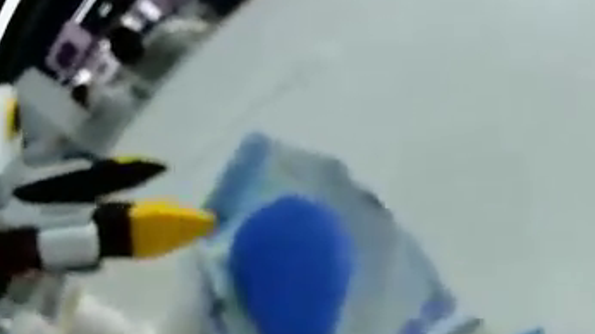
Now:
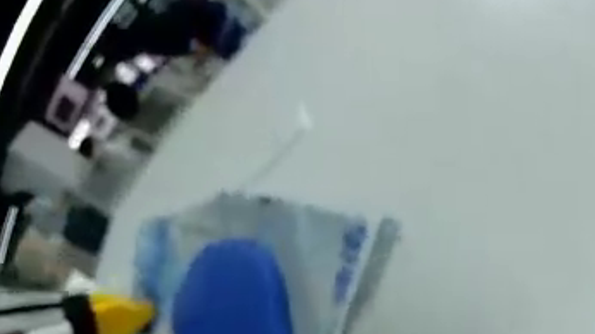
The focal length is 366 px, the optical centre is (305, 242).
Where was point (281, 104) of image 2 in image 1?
[299, 34]
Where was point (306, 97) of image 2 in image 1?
[328, 26]
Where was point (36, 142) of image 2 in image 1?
[34, 88]
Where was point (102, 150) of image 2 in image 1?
[100, 96]
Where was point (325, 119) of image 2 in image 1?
[348, 43]
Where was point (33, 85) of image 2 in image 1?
[36, 29]
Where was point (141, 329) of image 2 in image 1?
moved
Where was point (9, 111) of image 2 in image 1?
[9, 55]
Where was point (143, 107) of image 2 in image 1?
[147, 53]
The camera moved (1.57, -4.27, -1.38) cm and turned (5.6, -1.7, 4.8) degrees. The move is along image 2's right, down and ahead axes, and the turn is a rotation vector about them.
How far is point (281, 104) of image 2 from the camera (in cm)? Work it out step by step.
Match in image 1: (299, 34)
Lens distortion: too large to triangulate
Depth ≈ 44.1 cm
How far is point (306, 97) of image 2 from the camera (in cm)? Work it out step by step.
Match in image 1: (328, 26)
Lens distortion: too large to triangulate
Depth ≈ 39.7 cm
